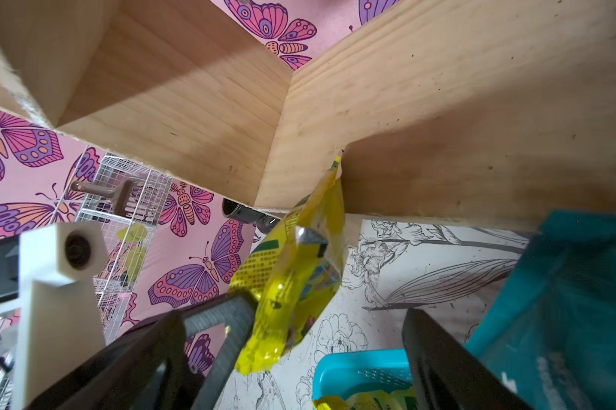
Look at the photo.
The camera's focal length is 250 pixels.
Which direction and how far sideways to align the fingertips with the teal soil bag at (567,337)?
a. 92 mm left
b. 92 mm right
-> b.
